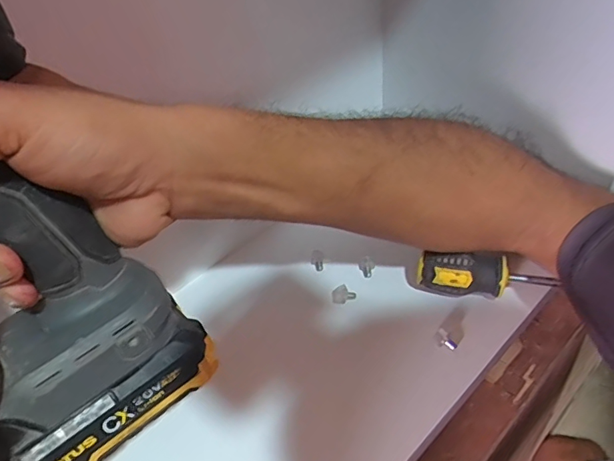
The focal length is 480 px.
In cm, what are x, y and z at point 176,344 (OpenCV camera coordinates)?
(-6.4, 5.6, 23.8)

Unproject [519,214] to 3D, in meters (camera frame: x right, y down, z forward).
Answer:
(0.128, -0.009, 0.291)

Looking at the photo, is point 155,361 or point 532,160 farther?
point 532,160

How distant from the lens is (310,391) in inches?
13.33

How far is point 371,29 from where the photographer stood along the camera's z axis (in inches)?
16.34

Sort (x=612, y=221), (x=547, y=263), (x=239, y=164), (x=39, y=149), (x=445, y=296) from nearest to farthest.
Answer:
(x=39, y=149) < (x=239, y=164) < (x=612, y=221) < (x=547, y=263) < (x=445, y=296)

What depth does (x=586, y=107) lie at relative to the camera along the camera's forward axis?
0.337 metres

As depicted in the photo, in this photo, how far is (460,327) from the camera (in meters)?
0.328

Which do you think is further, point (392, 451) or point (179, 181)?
point (392, 451)

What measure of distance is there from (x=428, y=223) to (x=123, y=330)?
17.6cm

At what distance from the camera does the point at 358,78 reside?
0.468m

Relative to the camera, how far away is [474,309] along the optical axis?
33.5 cm

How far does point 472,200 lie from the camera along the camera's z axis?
281 millimetres

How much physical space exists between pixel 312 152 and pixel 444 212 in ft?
0.294

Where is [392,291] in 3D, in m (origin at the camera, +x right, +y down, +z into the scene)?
(0.064, 0.046, 0.360)

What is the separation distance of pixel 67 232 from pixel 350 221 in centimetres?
14.7

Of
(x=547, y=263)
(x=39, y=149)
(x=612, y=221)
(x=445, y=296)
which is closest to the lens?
(x=39, y=149)

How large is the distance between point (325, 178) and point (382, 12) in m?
0.218

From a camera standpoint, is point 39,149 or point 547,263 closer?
point 39,149

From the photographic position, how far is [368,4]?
0.404 m

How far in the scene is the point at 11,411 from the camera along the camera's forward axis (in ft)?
0.663

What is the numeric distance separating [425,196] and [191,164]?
128 millimetres

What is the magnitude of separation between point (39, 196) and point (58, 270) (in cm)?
3.4
